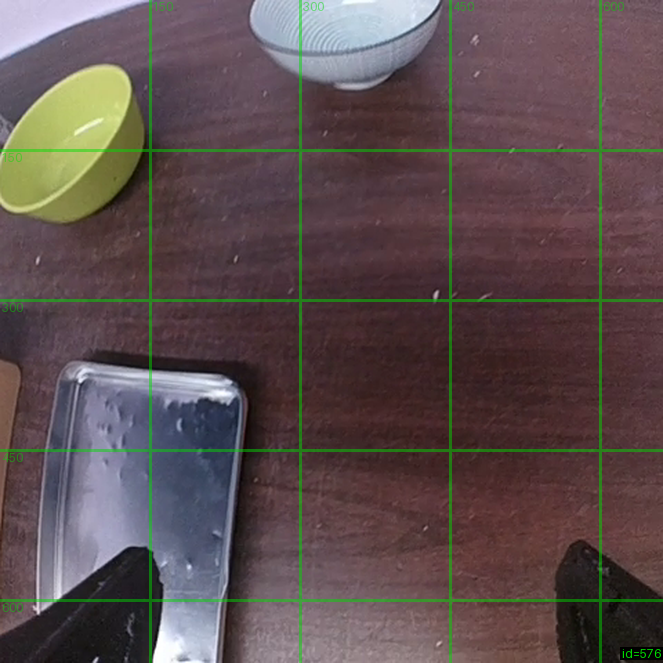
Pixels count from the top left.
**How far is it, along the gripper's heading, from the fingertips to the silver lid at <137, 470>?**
10.7 cm.

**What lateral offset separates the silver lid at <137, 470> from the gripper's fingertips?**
Left: 11.1 cm.

